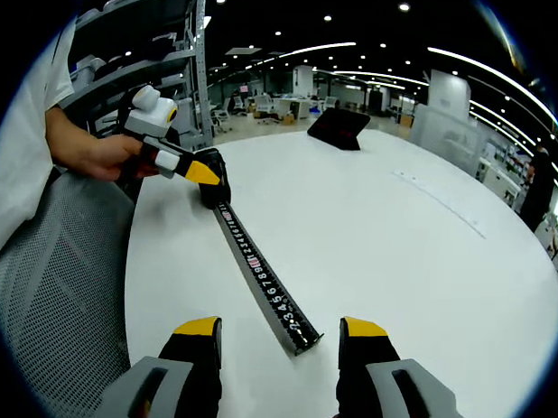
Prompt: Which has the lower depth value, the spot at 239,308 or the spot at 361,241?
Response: the spot at 239,308

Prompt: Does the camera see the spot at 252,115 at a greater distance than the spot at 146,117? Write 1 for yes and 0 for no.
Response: 1

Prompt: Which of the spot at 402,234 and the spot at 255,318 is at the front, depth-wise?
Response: the spot at 255,318

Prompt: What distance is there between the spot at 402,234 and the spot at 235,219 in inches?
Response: about 9.6 inches

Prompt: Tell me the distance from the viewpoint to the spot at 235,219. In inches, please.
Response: about 10.1 inches

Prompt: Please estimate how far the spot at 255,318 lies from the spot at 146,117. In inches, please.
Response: about 11.5 inches

